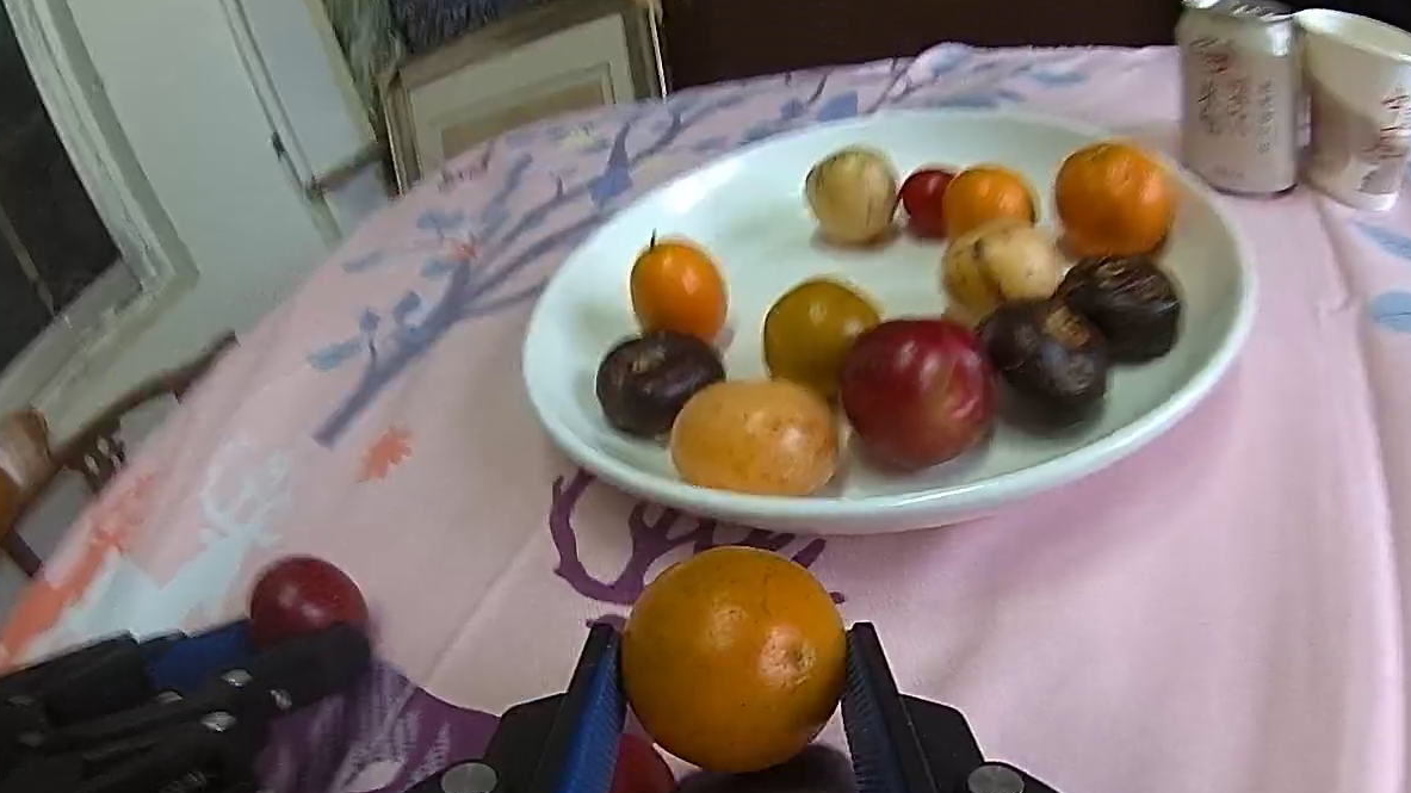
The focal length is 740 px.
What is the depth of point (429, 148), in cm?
128.7
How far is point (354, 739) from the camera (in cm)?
18.8
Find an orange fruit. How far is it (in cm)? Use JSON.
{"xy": [734, 638], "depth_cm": 11.1}
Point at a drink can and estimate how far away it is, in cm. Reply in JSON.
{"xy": [1238, 41], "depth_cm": 22.4}
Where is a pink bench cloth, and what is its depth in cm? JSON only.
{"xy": [1350, 627], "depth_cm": 12.7}
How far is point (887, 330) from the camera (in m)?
0.182
